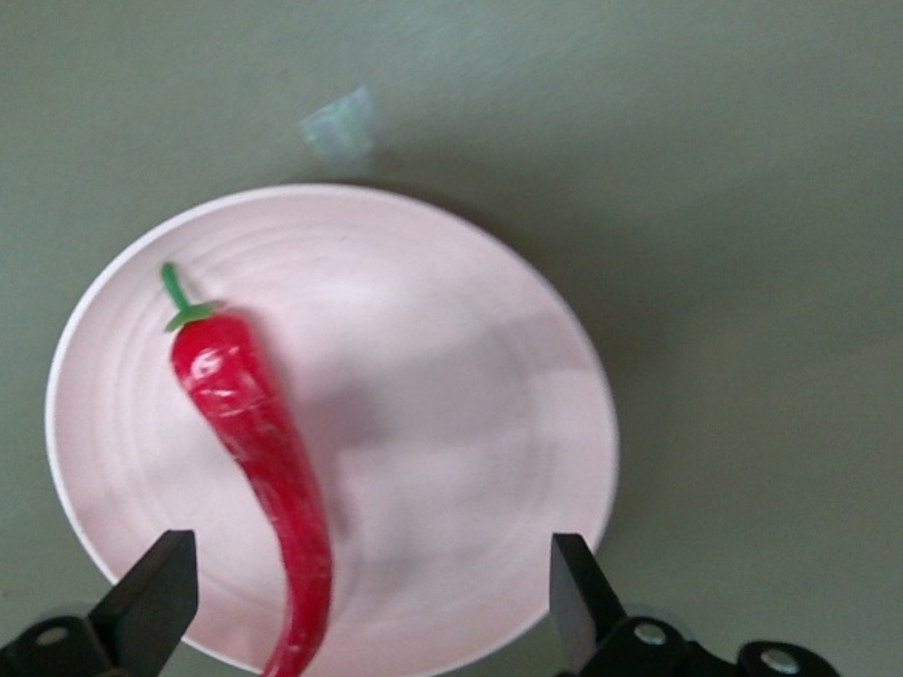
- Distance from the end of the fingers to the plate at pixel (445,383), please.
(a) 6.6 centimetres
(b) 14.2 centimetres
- a
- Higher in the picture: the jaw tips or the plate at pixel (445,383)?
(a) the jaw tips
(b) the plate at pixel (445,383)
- b
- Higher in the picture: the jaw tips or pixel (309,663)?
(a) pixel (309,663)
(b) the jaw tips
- b
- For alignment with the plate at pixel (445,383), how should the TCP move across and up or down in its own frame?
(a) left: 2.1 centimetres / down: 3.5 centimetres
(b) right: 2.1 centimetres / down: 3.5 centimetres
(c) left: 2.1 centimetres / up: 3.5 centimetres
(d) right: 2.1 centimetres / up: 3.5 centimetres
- d
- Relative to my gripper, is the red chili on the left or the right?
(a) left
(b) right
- a
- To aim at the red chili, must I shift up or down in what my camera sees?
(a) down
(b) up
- b
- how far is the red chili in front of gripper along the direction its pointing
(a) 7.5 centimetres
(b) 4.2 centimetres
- b
